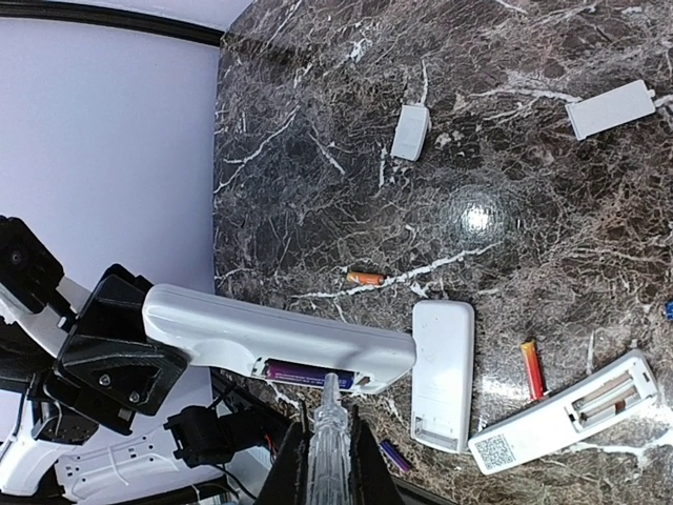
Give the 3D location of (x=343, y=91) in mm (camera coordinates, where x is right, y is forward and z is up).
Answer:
(19, 374, 181)

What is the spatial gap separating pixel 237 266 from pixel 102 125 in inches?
15.18

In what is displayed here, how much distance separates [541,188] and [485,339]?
122 mm

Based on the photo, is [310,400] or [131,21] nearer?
[310,400]

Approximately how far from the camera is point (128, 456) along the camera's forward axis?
38.8cm

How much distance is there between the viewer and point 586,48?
179mm

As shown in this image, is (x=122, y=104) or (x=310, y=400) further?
(x=122, y=104)

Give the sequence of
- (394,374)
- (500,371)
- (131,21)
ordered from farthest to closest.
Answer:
1. (131,21)
2. (500,371)
3. (394,374)

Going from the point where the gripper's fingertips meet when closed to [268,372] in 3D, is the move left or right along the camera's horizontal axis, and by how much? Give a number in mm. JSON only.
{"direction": "left", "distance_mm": 27}

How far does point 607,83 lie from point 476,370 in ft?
0.777

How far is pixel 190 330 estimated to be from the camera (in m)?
0.143

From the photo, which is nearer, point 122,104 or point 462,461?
point 462,461

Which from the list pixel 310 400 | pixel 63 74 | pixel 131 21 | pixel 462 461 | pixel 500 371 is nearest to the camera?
pixel 500 371

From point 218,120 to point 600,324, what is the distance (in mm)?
673

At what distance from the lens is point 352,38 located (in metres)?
0.358

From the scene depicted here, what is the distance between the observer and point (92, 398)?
0.569ft

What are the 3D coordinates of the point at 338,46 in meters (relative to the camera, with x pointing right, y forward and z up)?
(0.014, 0.377, 0.243)

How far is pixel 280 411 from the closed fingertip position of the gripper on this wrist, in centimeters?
44.7

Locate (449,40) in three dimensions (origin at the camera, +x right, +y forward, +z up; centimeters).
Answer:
(10.8, 26.6, 18.7)

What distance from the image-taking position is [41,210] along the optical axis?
1.638 feet

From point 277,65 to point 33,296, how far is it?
1.482 ft

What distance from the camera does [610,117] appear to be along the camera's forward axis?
17.4cm

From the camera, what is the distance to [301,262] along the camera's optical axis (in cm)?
44.1

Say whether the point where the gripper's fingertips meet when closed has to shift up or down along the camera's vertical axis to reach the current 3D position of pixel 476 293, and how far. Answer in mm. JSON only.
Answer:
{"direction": "up", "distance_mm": 21}

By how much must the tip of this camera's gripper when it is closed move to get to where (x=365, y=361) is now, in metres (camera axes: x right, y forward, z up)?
(0.018, 0.067, 0.002)

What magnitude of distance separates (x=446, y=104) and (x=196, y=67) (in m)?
0.624

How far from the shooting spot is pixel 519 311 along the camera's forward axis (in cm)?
23.5
